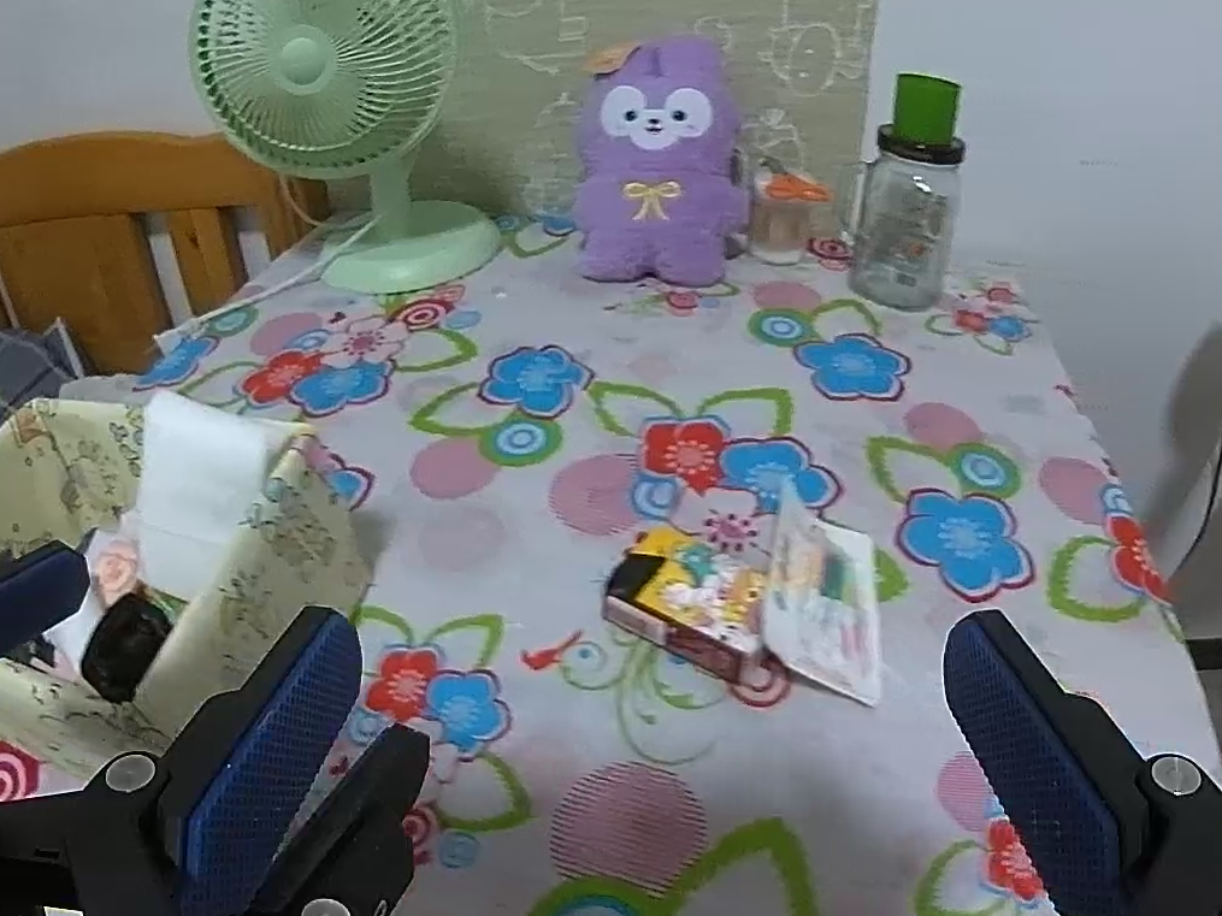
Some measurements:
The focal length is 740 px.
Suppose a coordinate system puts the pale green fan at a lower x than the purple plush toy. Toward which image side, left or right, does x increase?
right

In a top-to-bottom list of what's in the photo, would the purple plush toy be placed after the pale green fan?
yes

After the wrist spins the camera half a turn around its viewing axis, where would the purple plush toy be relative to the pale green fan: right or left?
left

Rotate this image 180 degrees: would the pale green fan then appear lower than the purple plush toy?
yes

